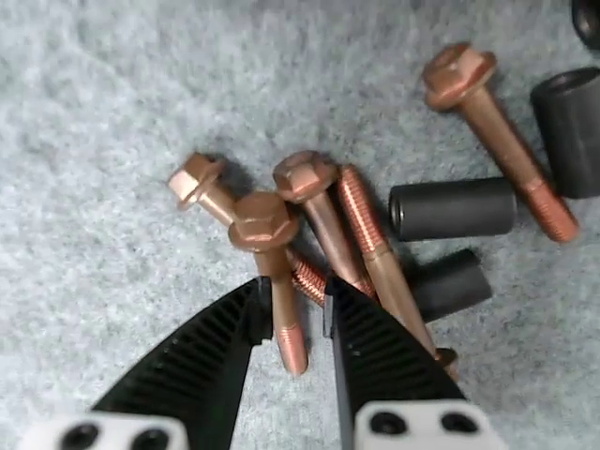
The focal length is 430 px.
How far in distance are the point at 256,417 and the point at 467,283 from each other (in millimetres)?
100

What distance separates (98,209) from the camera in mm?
142

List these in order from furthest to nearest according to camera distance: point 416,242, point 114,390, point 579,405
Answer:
point 579,405, point 416,242, point 114,390

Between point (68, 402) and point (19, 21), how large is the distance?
0.465ft

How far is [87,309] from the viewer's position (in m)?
0.16

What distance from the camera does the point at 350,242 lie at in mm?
138

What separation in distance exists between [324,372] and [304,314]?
0.090 ft

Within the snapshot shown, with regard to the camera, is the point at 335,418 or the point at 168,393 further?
the point at 335,418

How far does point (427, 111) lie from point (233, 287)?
0.287 ft

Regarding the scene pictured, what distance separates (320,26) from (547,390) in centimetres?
16.1

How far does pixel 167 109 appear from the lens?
0.13 metres

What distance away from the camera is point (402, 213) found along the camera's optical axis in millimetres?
126

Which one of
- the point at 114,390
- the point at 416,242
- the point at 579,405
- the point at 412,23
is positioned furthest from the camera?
the point at 579,405

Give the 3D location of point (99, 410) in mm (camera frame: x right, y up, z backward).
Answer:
(-35, -35, -80)

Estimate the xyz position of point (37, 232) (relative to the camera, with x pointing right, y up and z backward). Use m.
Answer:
(-0.086, -0.004, -0.145)

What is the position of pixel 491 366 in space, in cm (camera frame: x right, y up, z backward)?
(7.8, -5.6, -16.5)

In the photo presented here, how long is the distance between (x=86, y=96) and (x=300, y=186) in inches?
2.74

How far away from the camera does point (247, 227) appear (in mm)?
125

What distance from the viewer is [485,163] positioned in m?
0.14

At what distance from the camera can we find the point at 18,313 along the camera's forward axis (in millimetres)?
158

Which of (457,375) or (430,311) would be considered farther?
(457,375)

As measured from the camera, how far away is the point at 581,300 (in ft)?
0.51
